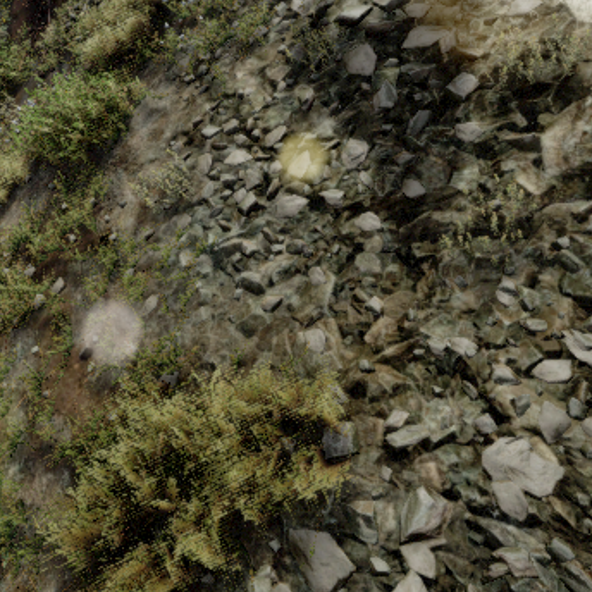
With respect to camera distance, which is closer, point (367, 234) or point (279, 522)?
point (279, 522)

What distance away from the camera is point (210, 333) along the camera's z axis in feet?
10.5

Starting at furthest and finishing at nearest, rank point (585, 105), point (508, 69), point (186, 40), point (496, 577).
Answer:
point (186, 40), point (508, 69), point (585, 105), point (496, 577)

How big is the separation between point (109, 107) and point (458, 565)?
379cm

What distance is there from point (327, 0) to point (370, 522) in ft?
10.8

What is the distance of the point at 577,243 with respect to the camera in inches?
105

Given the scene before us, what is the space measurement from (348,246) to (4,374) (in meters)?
2.52

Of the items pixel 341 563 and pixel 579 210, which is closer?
pixel 341 563

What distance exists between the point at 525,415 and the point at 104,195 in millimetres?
3061

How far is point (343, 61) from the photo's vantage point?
3563 mm

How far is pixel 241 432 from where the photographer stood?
2806 mm

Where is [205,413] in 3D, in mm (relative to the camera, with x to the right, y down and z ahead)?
(-487, 595, 2897)

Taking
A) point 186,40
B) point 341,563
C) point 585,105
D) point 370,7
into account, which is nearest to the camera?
point 341,563

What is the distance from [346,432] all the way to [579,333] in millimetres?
1064

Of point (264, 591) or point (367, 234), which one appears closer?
point (264, 591)

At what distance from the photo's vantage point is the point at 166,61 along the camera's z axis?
4292 mm

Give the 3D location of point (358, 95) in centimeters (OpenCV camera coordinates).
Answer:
(38, -127, 342)

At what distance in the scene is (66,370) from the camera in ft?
11.5

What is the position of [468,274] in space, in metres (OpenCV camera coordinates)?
(0.80, -0.12, 2.79)

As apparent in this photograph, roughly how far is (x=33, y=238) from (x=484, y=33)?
3445 mm

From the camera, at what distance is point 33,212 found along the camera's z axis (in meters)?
4.27

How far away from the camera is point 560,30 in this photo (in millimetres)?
3008

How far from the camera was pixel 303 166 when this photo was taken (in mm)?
3339
